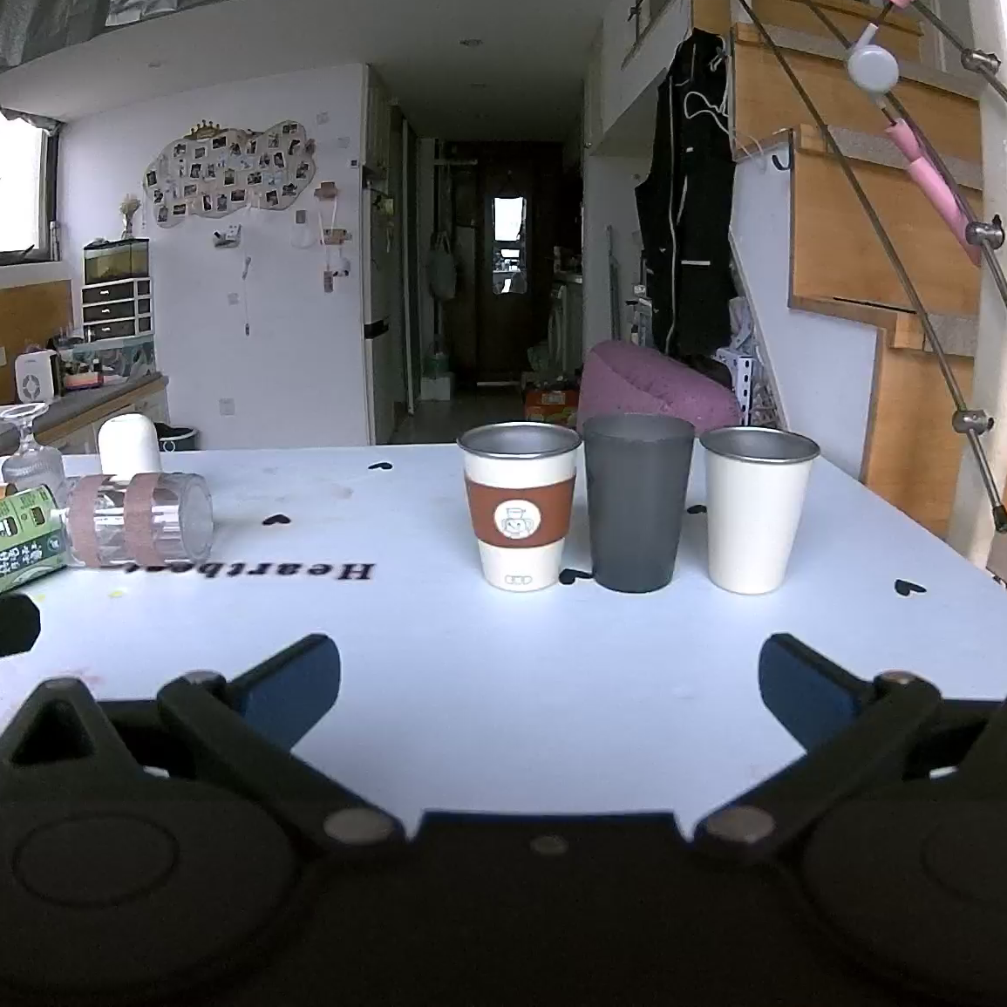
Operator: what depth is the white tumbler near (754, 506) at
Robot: approx. 40.0 centimeters
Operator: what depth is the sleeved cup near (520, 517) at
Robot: approx. 40.8 centimeters
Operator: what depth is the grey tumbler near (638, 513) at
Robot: approx. 41.3 centimeters
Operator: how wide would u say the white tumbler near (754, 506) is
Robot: approx. 6.3 centimeters
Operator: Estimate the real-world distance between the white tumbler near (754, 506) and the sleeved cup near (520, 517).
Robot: approx. 14.9 centimeters
